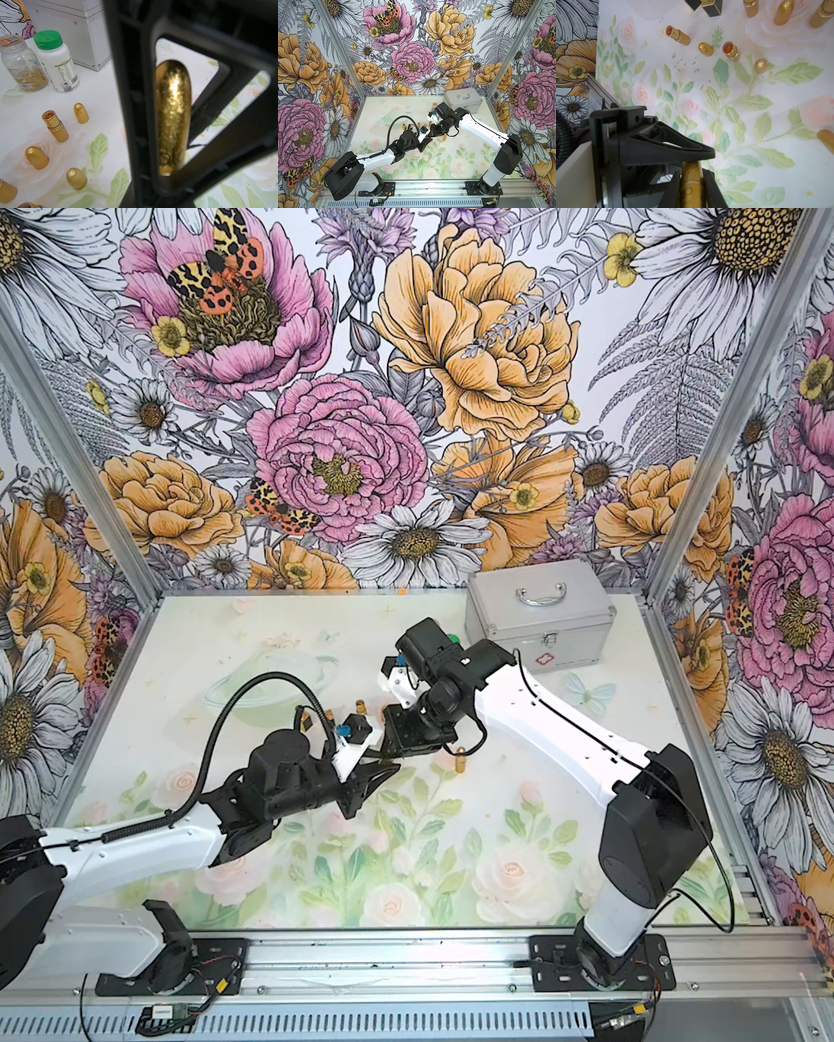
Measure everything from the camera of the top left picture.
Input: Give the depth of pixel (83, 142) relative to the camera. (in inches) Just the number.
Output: 10.7
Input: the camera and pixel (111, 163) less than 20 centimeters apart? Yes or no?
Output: no
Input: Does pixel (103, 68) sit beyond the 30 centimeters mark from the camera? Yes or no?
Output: yes
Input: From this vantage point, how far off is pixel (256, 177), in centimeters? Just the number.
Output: 22.7
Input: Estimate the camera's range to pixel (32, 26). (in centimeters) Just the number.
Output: 50.8
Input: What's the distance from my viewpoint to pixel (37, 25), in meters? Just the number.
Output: 0.367
